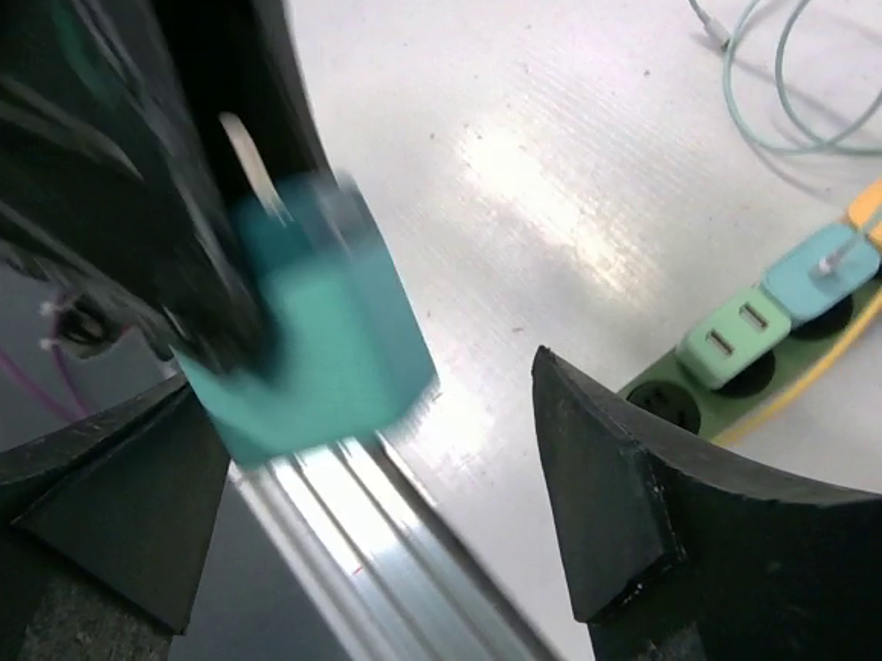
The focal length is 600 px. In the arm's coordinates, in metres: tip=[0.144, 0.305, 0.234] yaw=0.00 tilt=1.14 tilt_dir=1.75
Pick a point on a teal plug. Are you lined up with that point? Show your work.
Teal plug: pixel (348, 367)
Spot straight below the gripper: (384, 365)
Error right in the image ≈ 0.010 m (measured in the arm's xy plane; from this camera angle, the point appears left of the landing spot)
Error up in the image ≈ -0.005 m
Image right, in the arm's axes = (cos(yaw), sin(yaw)) = (cos(0.00), sin(0.00)) = (1.000, 0.000)
Image up, in the arm's axes = (-sin(yaw), cos(yaw)) = (0.000, 1.000)
Move = error right × image right + error up × image up = 0.010 × (1.000, 0.000) + (-0.005) × (0.000, 1.000) = (0.010, -0.005) m
Target = tip + move = (0.144, 0.305) + (0.010, -0.005) = (0.154, 0.300) m
Distance to move = √(0.010² + (-0.005)²) = 0.011 m
Lined up (within 0.02 m)? 0.011 < 0.02, so yes
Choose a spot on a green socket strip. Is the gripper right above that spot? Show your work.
Green socket strip: pixel (727, 405)
Spot straight below the gripper: (384, 365)
Error right in the image ≈ 0.096 m
Error up in the image ≈ -0.002 m
Image right, in the arm's axes = (cos(yaw), sin(yaw)) = (cos(0.00), sin(0.00)) = (1.000, 0.000)
Image up, in the arm's axes = (-sin(yaw), cos(yaw)) = (0.000, 1.000)
Move = error right × image right + error up × image up = 0.096 × (1.000, 0.000) + (-0.002) × (0.000, 1.000) = (0.096, -0.002) m
Target = tip + move = (0.144, 0.305) + (0.096, -0.002) = (0.240, 0.303) m
Distance to move = √(0.096² + (-0.002)²) = 0.096 m
Lined up (within 0.02 m)? 0.096 ≥ 0.02, so no
